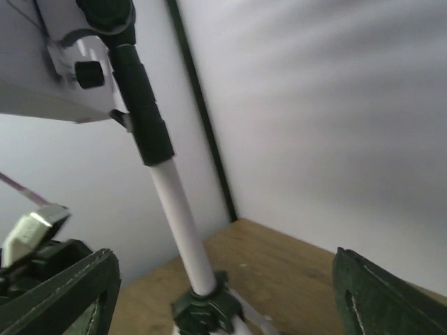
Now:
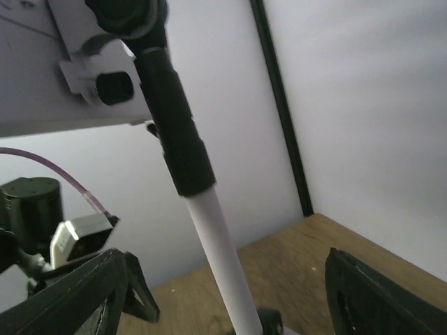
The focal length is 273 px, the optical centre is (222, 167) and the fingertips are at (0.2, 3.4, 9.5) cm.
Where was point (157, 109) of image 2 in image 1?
[128, 93]
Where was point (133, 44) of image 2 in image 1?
[108, 39]
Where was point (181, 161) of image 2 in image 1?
[148, 134]
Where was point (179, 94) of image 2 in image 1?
[145, 82]
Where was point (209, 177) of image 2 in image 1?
[169, 150]
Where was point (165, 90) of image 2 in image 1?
[135, 77]
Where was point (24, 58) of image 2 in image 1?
[22, 40]
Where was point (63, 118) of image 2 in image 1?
[47, 94]
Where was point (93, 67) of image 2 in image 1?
[68, 56]
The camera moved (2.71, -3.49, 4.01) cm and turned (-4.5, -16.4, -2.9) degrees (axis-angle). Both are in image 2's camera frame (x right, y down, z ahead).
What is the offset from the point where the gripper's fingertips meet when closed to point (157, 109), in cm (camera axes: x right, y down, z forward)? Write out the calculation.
In image 1: (128, 93)
Lens distortion: small
With the camera's turn undone = (128, 93) rotated by (4.5, 16.4, 2.9) degrees = (213, 71)
Disparity in x = 213 − 157 = 56 px
Pixels from centre = 213 − 222 = -9 px
Depth = (focal length × move right − pixels from centre × move ahead) ÷ disparity = (273 × 2.71 − (-9) × 4.01) ÷ 56 = (739.83 − (-36.09)) ÷ 56 = 775.92 ÷ 56 = 13.9 cm
Right of the camera = (x − centre x) × depth ÷ focal length = (157 − 222) × 13.9 ÷ 273 = -3.3 cm
Down from the camera = (y − centre y) × depth ÷ focal length = (109 − 167) × 13.9 ÷ 273 = -3.0 cm
From the fingertips = (right, down, depth) − fingertips = (-3.3, -3.0, 13.9) − (0.2, 3.4, 9.5) = (-3.5, -6.4, 4.4) cm
Between the fingers? no
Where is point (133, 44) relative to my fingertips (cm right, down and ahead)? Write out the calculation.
In image 1: (108, 39)
Lens distortion: small
With the camera's turn undone = (108, 39) rotated by (4.5, 16.4, 2.9) degrees = (196, 18)
Disparity in x = 196 − 133 = 63 px
Pixels from centre = 196 − 222 = -26 px
Depth = (focal length × move right − pixels from centre × move ahead) ÷ disparity = (273 × 2.71 − (-26) × 4.01) ÷ 63 = (739.83 − (-104.26)) ÷ 63 = 844.09 ÷ 63 = 13.4 cm
Right of the camera = (x − centre x) × depth ÷ focal length = (133 − 222) × 13.4 ÷ 273 = -4.4 cm
Down from the camera = (y − centre y) × depth ÷ focal length = (44 − 167) × 13.4 ÷ 273 = -6.0 cm
From the fingertips = (right, down, depth) − fingertips = (-4.4, -6.0, 13.4) − (0.2, 3.4, 9.5) = (-4.6, -9.4, 3.9) cm
Between the fingers? no
